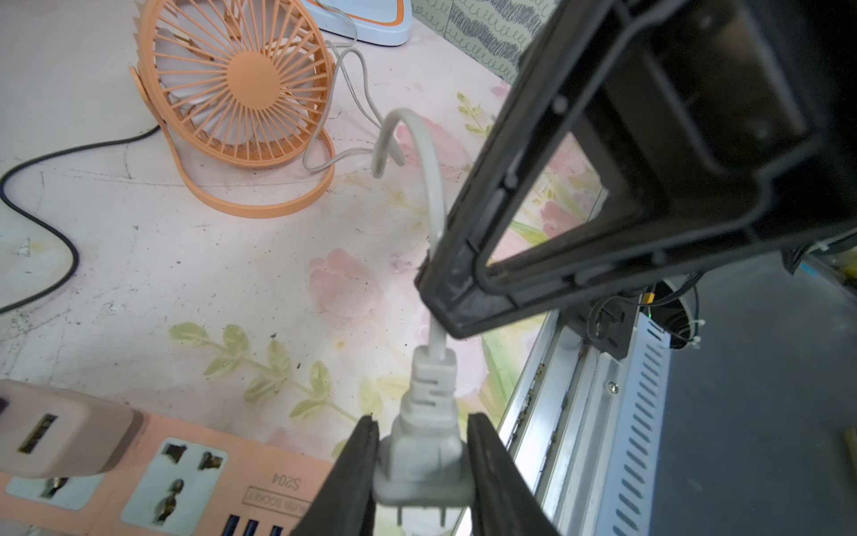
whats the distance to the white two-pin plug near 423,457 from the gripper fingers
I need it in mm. roughly 14mm
